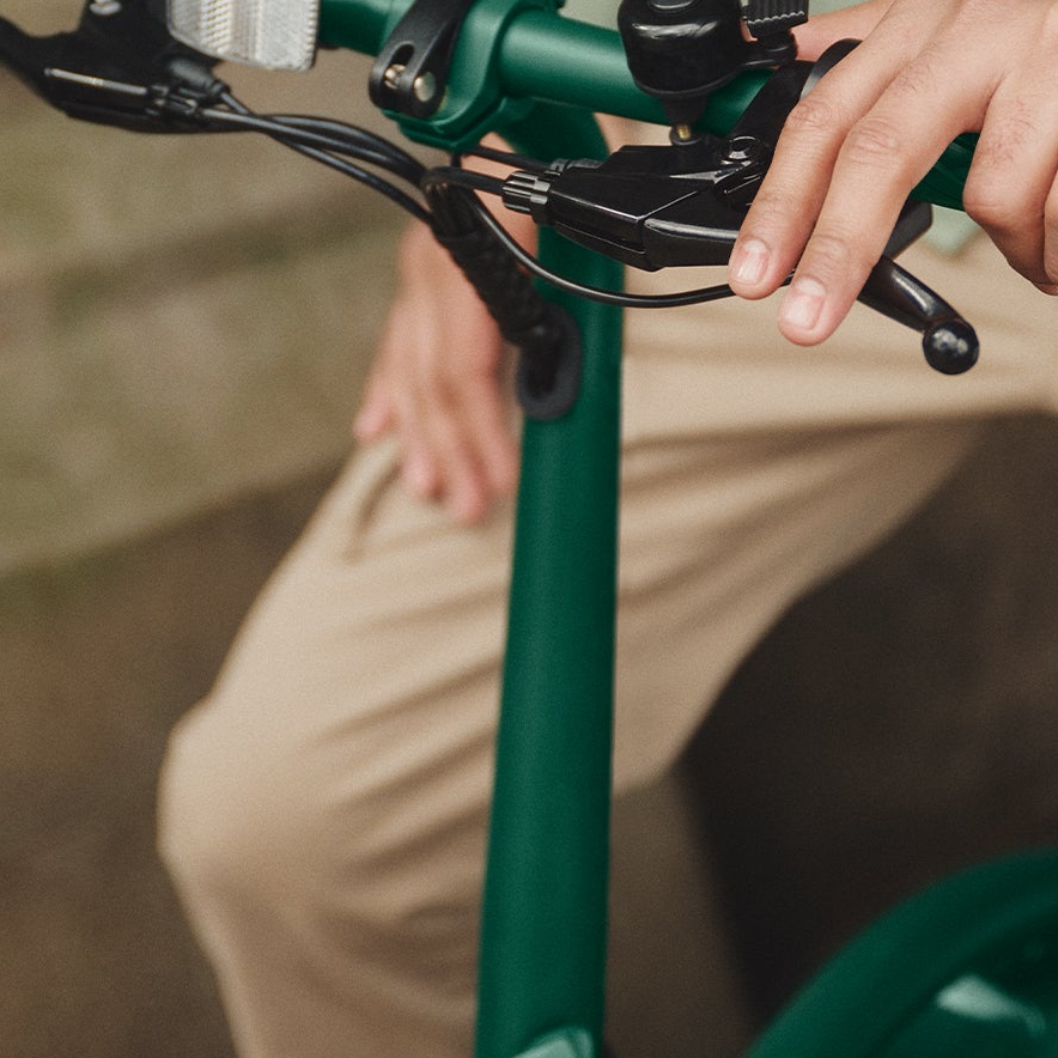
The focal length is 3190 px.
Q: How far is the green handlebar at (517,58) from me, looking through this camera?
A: 892 mm
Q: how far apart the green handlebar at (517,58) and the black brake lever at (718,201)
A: 84 mm
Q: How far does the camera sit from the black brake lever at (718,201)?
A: 841 mm
